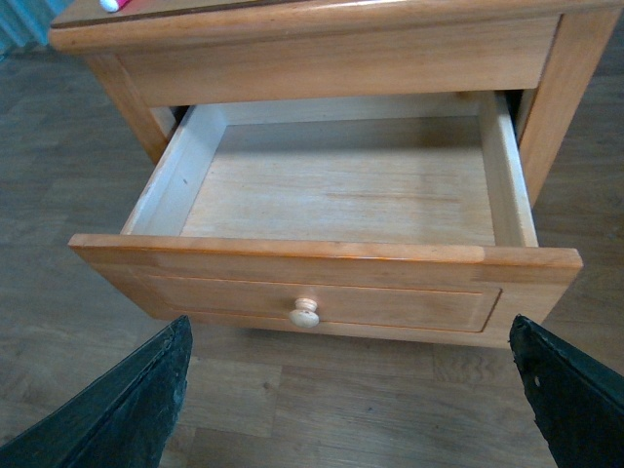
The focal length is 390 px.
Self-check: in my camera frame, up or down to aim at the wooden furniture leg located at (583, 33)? up
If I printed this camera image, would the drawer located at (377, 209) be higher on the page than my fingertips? yes
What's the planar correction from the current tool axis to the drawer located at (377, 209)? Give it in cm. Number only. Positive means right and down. [6.1, 11.2]
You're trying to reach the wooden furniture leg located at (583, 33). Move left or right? right
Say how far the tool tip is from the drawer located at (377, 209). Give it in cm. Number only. 32.8
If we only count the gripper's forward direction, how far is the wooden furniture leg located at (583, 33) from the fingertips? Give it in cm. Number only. 24.4
